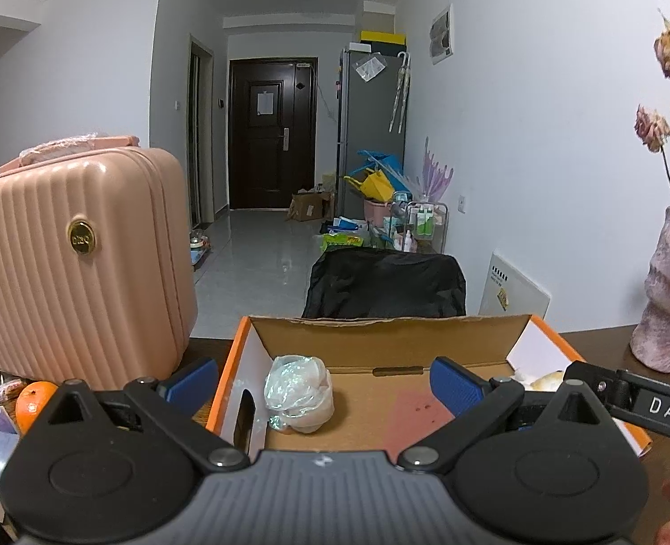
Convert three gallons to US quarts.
Three US gallons equal 12 US quarts.
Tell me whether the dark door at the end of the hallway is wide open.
No, the door at the end of the hallway is closed.
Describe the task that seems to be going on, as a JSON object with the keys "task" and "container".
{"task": "picking up or placing items with a gripper", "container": "open cardboard box"}
Is the spot at (416, 410) more in the foreground than the spot at (545, 381)? (Y/N)
N.
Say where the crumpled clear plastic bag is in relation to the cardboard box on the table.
Inside the cardboard box
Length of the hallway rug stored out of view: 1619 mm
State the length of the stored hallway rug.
1619 mm
